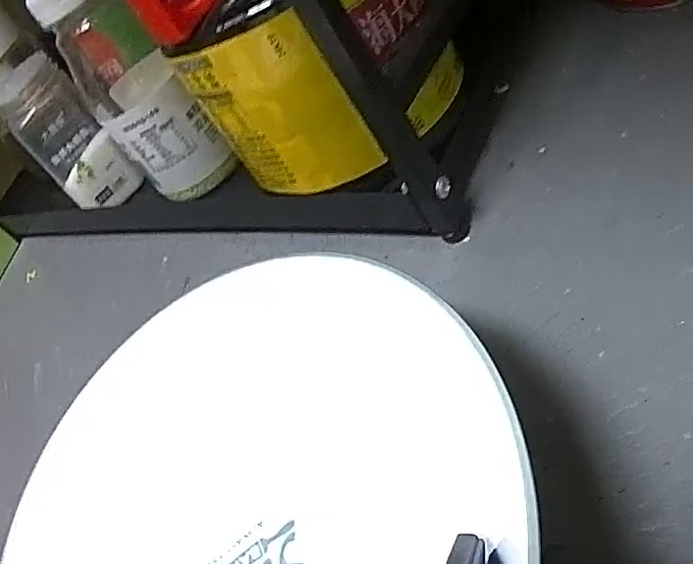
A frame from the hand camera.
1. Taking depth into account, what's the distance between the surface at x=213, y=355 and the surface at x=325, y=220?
0.09 m
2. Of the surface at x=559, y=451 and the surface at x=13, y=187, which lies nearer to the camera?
The surface at x=559, y=451
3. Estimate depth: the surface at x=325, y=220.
0.29 m
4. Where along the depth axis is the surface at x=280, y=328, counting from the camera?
0.20 m
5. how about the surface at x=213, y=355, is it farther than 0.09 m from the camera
Yes
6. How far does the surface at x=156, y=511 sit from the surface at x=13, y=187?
0.36 m
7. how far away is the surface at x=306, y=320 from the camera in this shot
0.20 m
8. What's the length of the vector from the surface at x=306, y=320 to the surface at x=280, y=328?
0.01 m
